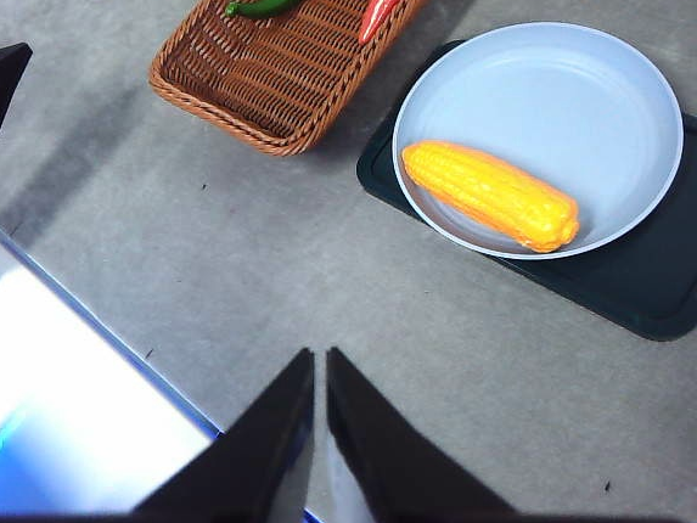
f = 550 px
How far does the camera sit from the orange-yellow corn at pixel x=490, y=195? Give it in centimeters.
38.0cm.
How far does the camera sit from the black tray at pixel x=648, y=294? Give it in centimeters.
36.5cm.
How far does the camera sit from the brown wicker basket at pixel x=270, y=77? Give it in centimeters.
53.8cm.
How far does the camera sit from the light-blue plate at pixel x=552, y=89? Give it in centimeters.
43.8cm.
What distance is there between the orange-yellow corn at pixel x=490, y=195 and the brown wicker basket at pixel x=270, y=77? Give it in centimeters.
26.1cm.
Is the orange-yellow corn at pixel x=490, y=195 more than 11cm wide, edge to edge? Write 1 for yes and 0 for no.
0
